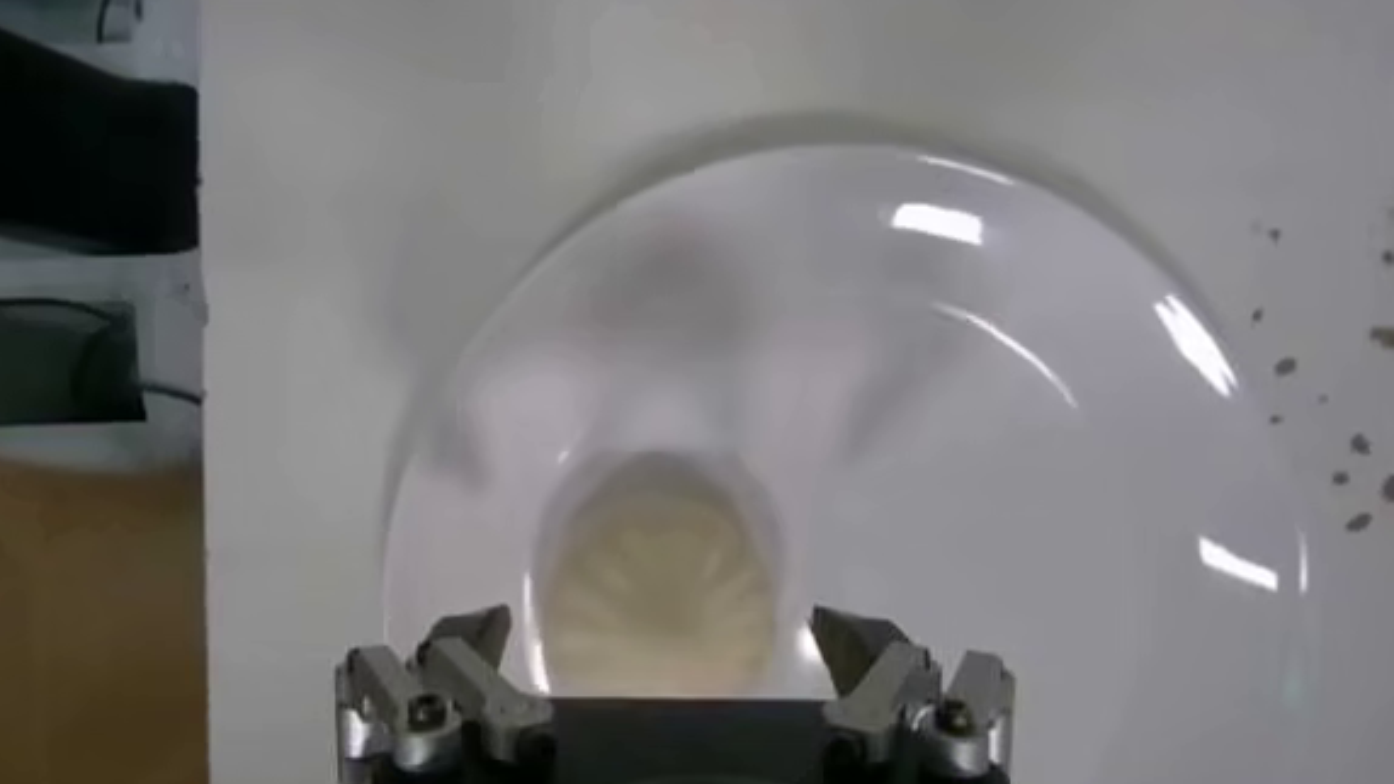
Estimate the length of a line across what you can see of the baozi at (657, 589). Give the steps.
True size ≈ 8.3 cm
Edges: (542, 589), (771, 589)
Apparent size = 771 − 542 = 229 px
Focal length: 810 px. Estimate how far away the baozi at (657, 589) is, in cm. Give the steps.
Depth = focal length × true size / apparent size = 810 × 8.3 / 229 = 29.4 cm
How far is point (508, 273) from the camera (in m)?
0.300
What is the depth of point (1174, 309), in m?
0.281
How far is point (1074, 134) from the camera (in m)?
0.300
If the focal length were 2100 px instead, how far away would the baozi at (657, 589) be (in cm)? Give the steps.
Depth = focal length × true size / apparent size = 2100 × 8.3 / 229 = 76.1 cm
